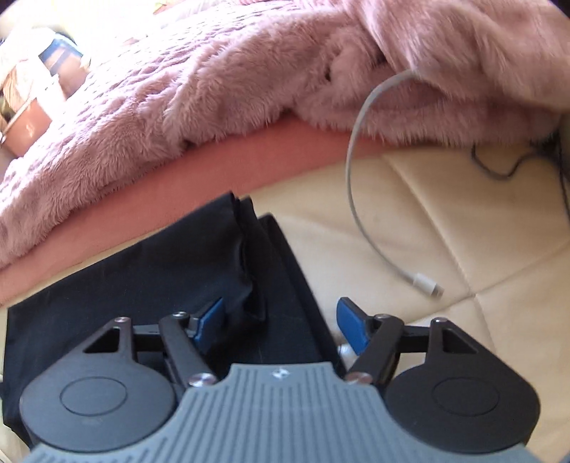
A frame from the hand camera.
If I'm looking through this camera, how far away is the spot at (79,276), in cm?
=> 18.7
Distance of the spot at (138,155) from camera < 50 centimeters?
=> Yes.
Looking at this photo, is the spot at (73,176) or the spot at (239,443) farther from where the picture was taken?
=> spot at (73,176)
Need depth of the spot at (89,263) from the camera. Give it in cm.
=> 26.2
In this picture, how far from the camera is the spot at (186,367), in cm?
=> 6.0
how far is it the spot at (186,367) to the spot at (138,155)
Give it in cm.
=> 27.6
